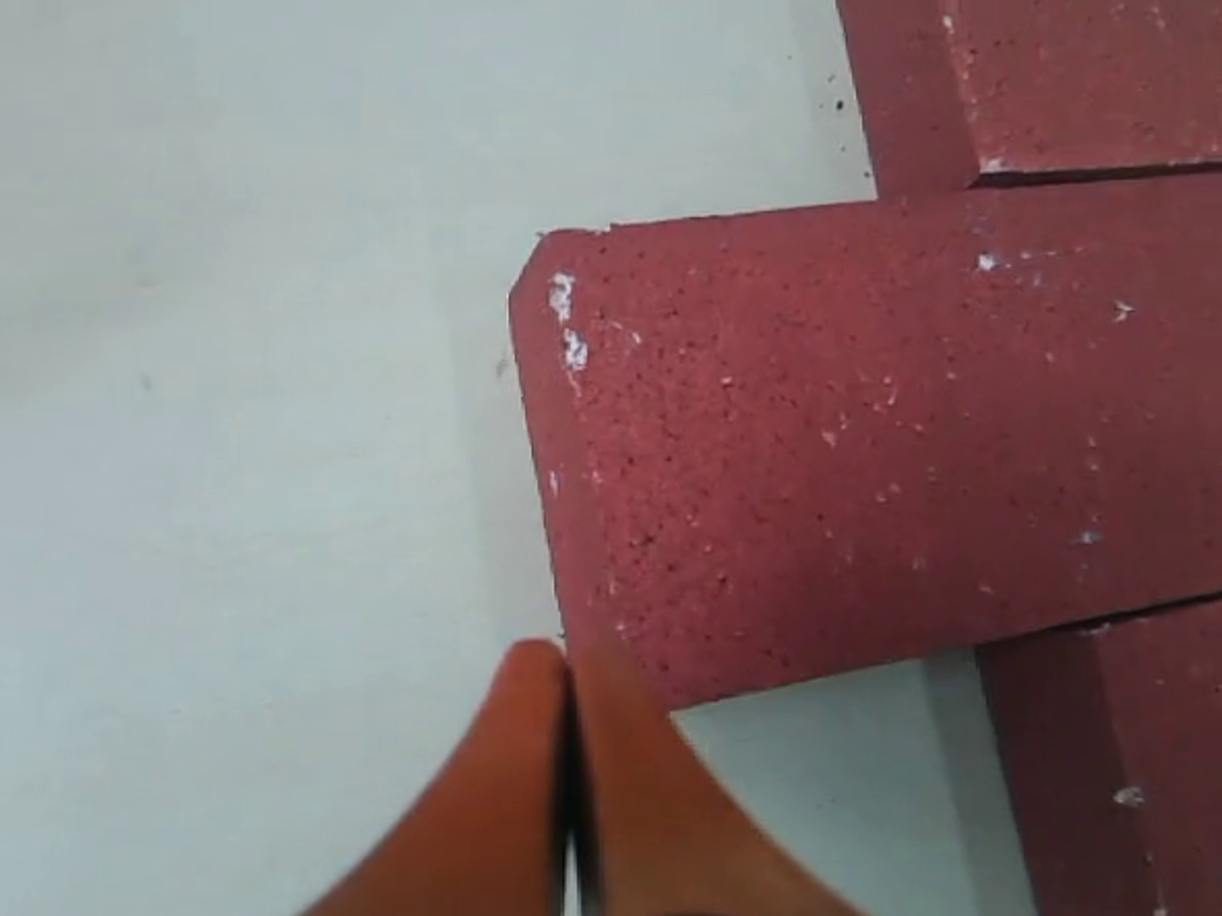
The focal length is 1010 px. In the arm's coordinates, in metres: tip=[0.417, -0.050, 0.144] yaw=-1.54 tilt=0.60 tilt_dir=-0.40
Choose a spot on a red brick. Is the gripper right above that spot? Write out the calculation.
Red brick: pixel (1105, 712)
Where the gripper would land: (394, 673)
Gap right in the picture ≈ 0.174 m
Gap up in the picture ≈ -0.008 m
Picture right, in the arm's axes = (cos(yaw), sin(yaw)) = (cos(-1.54), sin(-1.54)) = (0.031, -1.000)
Picture up, in the arm's axes = (-sin(yaw), cos(yaw)) = (1.000, 0.031)
Move = gap right · picture right + gap up · picture up = 0.174 · (0.031, -1.000) + (-0.008) · (1.000, 0.031) = (-0.003, -0.174) m
Target = tip + move = (0.417, -0.050) + (-0.003, -0.174) = (0.414, -0.224) m
Length of the move = √((-0.003)² + (-0.174)²) = 0.174 m
Lined up (within 0.02 m)? 0.174 ≥ 0.02, so no
